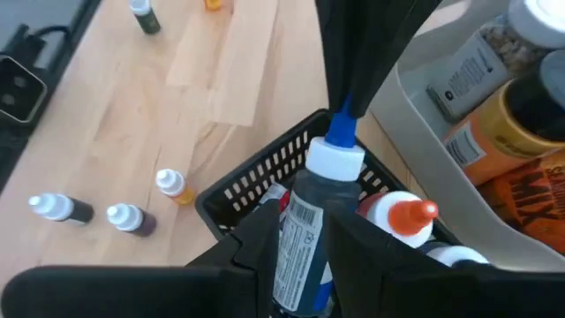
Determine which is closer to the fingertips between the basket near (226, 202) and the white cap near (334, 162). Should be the white cap.
How far are the tips of the gripper jaws from the orange-tipped bottle near (397, 211)? (Unit: cm) A rough figure will do. The gap is 4 cm.
